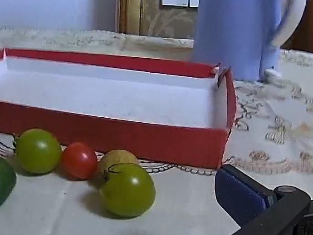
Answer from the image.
> Does the green tomato at (x=127, y=190) have a width larger than 78 mm?
Options: No | Yes
No
